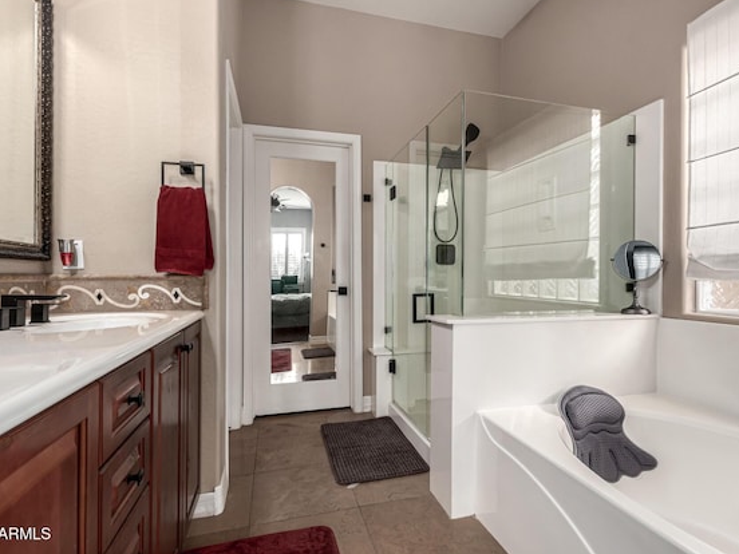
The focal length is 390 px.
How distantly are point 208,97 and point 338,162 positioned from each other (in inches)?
54.9

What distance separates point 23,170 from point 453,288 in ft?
6.09

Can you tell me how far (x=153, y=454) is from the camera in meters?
1.09

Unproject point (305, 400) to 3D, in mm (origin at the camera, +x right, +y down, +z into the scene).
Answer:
(-484, 950, 3057)

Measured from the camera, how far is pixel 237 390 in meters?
2.83

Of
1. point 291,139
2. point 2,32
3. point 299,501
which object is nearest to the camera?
point 2,32

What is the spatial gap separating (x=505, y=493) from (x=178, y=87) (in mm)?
2164

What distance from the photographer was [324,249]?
307 cm

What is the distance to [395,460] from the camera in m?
2.26

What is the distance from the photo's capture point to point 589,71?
2.39 m

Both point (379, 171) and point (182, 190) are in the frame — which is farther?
point (379, 171)

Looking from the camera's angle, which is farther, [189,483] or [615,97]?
[615,97]

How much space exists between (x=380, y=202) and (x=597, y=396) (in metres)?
1.99

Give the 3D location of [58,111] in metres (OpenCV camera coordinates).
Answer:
(-1.27, -0.68, 1.65)

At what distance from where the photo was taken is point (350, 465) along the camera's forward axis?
222 centimetres

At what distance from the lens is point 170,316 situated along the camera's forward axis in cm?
156

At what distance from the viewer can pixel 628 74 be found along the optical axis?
6.94 ft

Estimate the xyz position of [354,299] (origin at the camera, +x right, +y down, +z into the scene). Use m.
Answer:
(-0.11, 0.17, 3.02)

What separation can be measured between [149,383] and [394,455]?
65.0 inches

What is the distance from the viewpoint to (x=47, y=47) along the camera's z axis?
5.25 feet

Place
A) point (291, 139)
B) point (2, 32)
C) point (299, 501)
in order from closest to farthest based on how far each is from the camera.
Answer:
1. point (2, 32)
2. point (299, 501)
3. point (291, 139)

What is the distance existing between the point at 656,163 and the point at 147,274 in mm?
2479

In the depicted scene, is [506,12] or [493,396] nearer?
[493,396]
